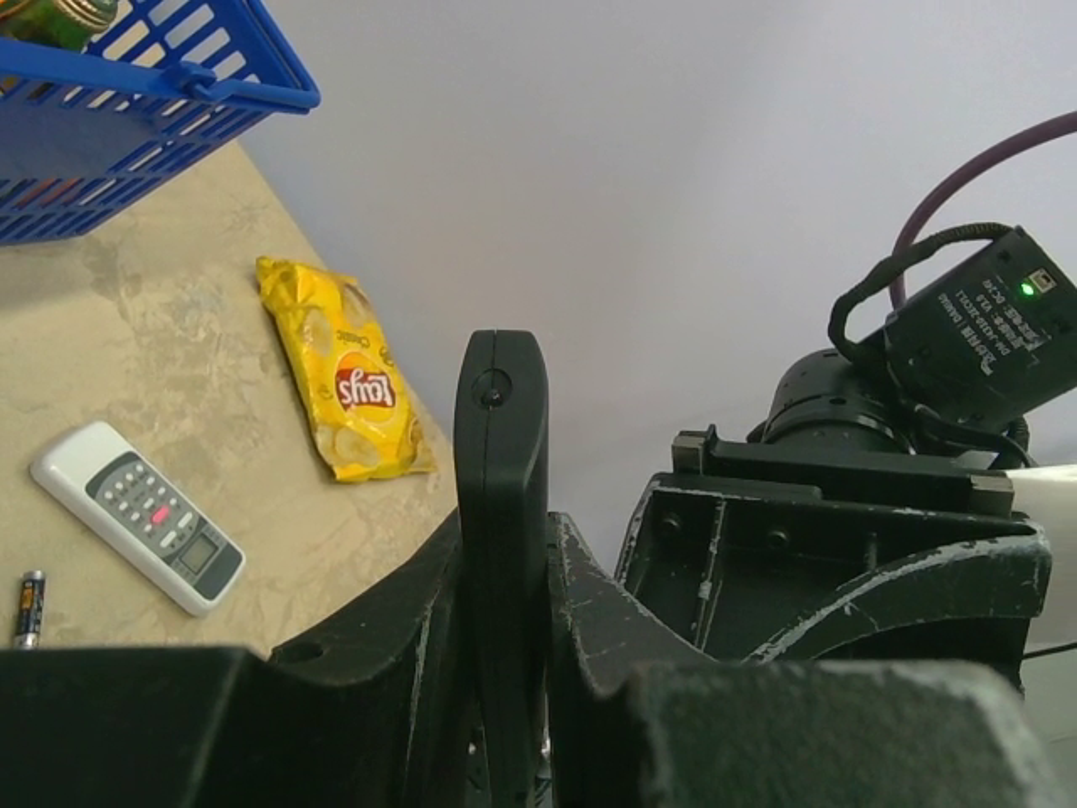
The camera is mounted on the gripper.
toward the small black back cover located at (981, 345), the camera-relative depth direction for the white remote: closer
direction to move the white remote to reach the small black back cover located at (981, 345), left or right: right
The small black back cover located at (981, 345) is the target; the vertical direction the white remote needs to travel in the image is up.
